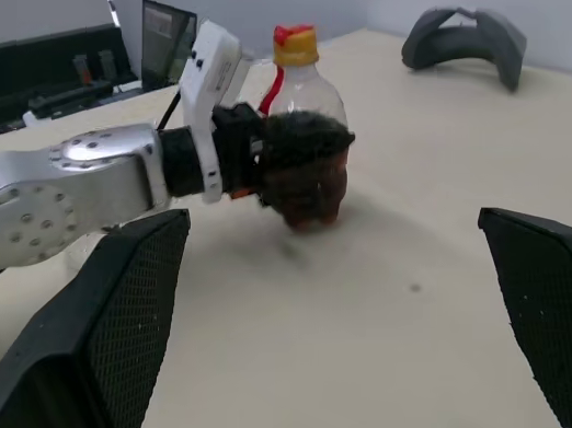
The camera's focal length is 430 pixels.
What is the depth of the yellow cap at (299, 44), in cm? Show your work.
Physical size ≈ 2.8 cm
Endpoints: (274, 46), (316, 44)
Apparent size = sqrt((316 - 274)^2 + (46 - 44)^2) = 42 px
Distance from the camera = focal length * physical size / apparent size = 430 * 2.8 / 42 = 28.7 cm
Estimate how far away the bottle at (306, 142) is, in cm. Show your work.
Physical size ≈ 14.6 cm
Endpoints: (294, 27), (315, 220)
Apparent size = sqrt((315 - 294)^2 + (220 - 27)^2) = 194 px
Distance from the camera = focal length * physical size / apparent size = 430 * 14.6 / 194 = 32.4 cm
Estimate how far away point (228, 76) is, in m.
0.25
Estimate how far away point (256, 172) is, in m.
0.30
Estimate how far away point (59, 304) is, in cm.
6.2
